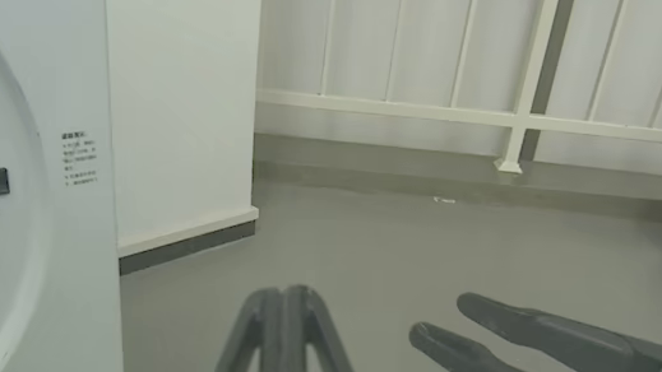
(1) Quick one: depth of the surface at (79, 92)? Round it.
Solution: 50 cm
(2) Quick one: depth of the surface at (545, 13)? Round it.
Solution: 176 cm
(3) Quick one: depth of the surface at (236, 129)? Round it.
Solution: 143 cm
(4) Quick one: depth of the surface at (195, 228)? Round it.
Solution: 140 cm
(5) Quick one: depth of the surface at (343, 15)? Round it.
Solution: 191 cm
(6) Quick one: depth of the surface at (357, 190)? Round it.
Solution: 190 cm
